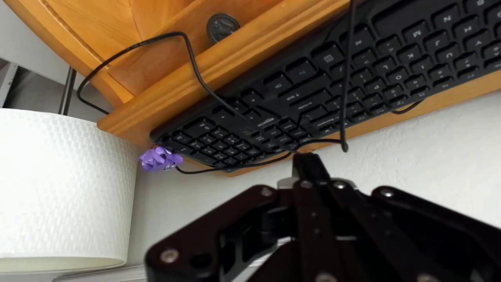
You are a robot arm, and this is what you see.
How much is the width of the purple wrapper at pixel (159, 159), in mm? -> about 29 mm
